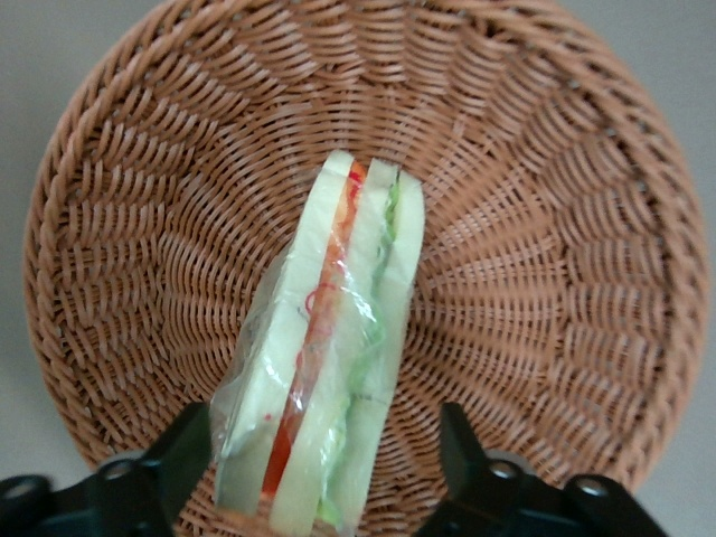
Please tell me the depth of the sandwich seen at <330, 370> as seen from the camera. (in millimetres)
Close to 136 millimetres.
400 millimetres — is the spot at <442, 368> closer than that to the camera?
Yes
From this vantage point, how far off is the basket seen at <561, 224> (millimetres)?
I'd say 207 millimetres.
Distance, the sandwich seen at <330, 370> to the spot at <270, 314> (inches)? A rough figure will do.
They're about 1 inch apart.
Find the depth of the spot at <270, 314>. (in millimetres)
Around 147 millimetres.
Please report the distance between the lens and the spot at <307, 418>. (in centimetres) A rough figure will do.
The spot at <307, 418> sits about 13 centimetres away.
